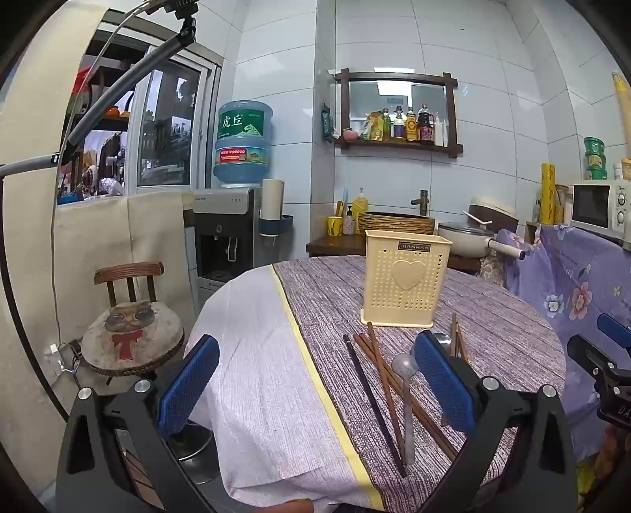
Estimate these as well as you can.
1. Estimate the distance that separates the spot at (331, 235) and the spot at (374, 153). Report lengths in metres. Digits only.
0.571
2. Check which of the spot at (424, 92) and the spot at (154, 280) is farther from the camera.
spot at (424, 92)
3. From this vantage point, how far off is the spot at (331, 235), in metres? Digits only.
1.318
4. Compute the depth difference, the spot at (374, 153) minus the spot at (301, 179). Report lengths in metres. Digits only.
0.222
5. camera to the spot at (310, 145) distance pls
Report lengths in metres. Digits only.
1.029
